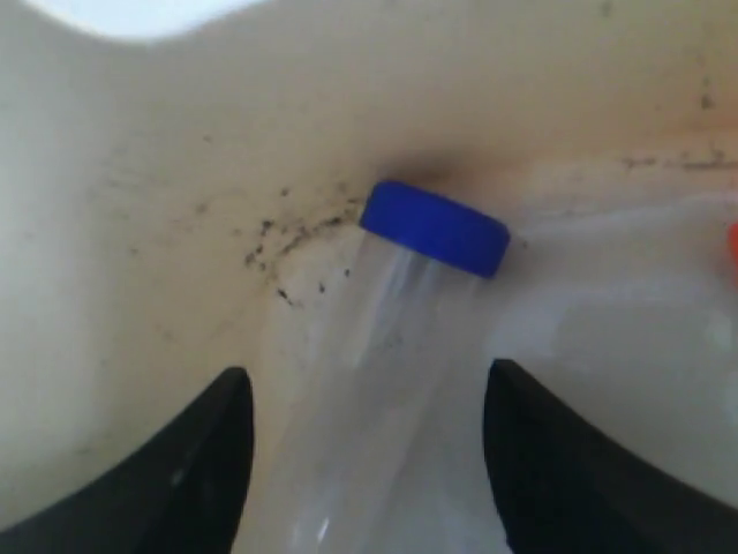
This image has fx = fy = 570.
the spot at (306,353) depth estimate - 16.2 cm
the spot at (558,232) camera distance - 14.2 cm
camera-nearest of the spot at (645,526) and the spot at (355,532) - The spot at (645,526)
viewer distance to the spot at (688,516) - 6.8 cm
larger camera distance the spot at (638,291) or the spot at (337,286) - The spot at (337,286)
